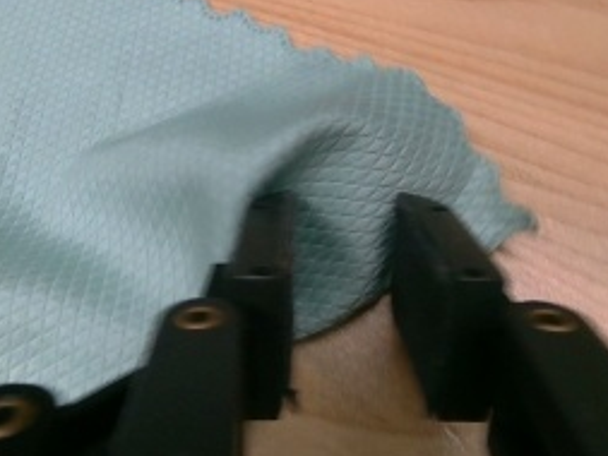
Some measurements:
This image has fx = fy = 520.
### distance camera the point at 498,214
About 0.104 meters.

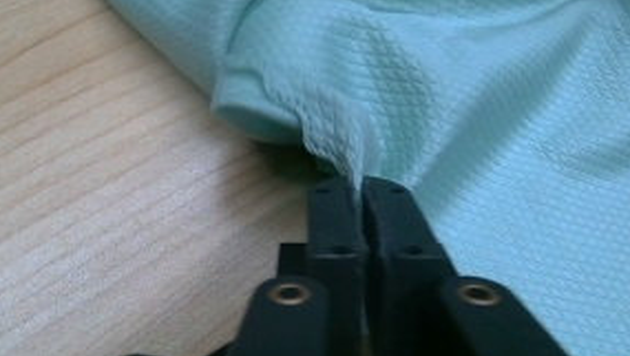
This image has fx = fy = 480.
### distance camera the point at 98,237
About 0.117 meters.

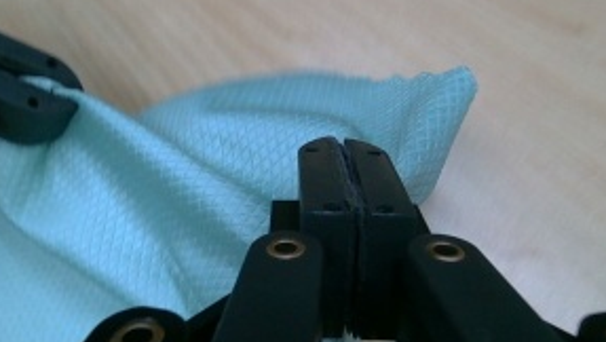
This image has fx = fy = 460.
### distance camera the point at 425,36
About 0.203 meters.

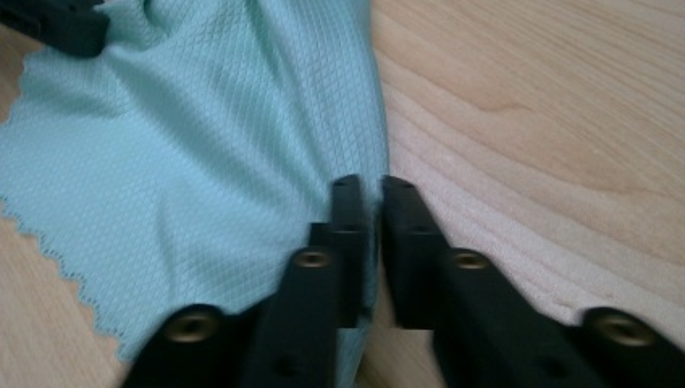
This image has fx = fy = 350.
### distance camera the point at 333,251
About 0.072 meters.

